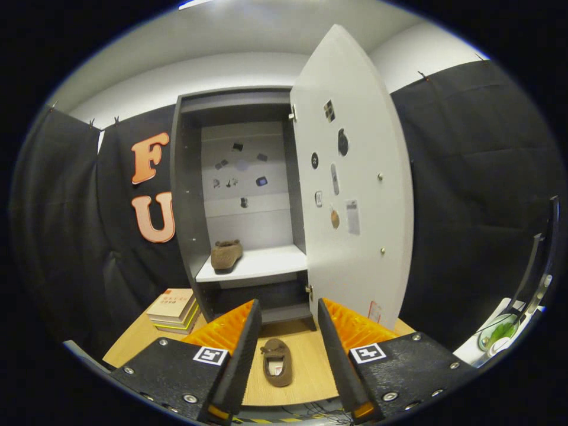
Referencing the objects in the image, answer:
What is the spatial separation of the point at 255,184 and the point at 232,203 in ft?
0.415

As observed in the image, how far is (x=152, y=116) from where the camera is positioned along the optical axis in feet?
2.610

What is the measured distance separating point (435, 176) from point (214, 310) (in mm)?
1201

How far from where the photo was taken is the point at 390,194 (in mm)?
184

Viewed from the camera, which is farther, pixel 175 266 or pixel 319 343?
pixel 175 266

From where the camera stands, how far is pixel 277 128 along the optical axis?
2.549ft

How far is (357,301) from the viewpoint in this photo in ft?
0.859

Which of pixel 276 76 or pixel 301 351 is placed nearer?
pixel 301 351

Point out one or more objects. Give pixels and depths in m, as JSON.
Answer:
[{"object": "worktop", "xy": [311, 361], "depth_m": 0.400}, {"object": "brown slipper", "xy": [277, 361], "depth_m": 0.393}, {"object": "cabinet shelf", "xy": [264, 262], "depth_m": 0.571}, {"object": "open door", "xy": [353, 177], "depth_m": 0.252}]

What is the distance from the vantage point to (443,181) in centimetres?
71.8

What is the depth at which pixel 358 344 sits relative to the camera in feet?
0.243

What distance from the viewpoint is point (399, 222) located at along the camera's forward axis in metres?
0.175

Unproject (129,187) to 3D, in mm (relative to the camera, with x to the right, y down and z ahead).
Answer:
(-819, -164, 780)

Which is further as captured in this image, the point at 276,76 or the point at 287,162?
the point at 276,76

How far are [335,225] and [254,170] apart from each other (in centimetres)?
53.5

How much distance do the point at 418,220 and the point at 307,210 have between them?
799 mm

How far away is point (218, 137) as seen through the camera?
73.0 cm

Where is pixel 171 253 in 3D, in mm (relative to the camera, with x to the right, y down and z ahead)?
(-554, 223, 822)
